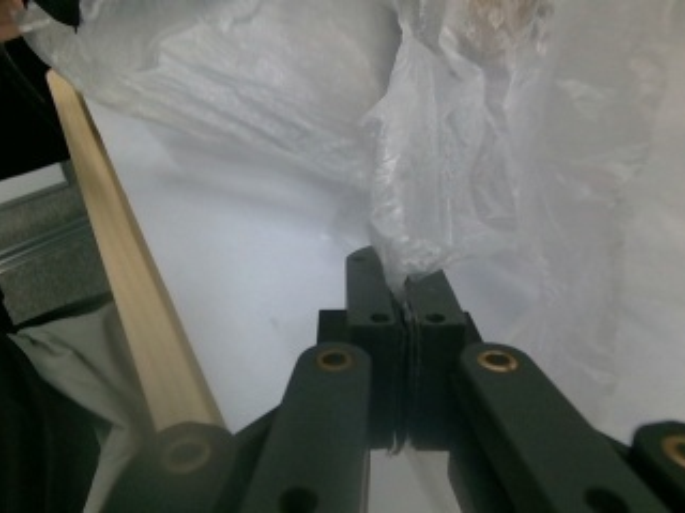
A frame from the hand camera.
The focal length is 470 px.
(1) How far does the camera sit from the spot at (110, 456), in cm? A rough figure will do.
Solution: Around 27 cm.
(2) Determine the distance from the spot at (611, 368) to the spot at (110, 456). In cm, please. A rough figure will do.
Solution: Around 27 cm.
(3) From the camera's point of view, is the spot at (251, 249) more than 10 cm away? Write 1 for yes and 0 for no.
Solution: 1
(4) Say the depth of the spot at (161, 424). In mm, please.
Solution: Around 202 mm.
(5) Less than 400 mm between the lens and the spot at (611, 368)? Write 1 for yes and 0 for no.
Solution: 1
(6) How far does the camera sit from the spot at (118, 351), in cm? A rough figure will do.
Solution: Around 34 cm.
